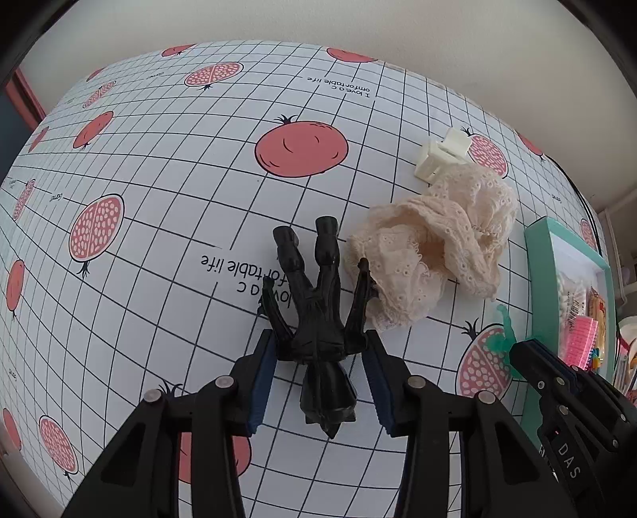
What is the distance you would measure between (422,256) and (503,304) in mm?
98

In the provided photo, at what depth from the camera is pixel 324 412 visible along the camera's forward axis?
0.317 feet

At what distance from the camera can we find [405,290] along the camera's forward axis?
11.2 centimetres

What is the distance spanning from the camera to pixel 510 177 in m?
0.187

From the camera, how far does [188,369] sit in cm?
11.9

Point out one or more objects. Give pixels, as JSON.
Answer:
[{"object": "cream lace scrunchie", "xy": [434, 247]}]

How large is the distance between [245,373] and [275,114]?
198 millimetres

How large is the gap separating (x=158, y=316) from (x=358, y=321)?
117 mm

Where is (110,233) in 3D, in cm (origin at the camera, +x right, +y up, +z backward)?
(-15.8, 3.0, -13.8)

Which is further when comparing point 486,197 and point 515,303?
point 515,303

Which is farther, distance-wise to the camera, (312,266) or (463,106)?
(463,106)

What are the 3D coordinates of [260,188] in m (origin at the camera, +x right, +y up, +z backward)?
(-0.036, 0.057, -0.155)

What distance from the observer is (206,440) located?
0.051m

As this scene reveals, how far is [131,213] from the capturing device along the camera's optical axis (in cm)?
14.4

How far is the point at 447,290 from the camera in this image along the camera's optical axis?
14.4cm

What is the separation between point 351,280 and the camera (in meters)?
0.140

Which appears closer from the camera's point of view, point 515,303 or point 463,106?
point 515,303
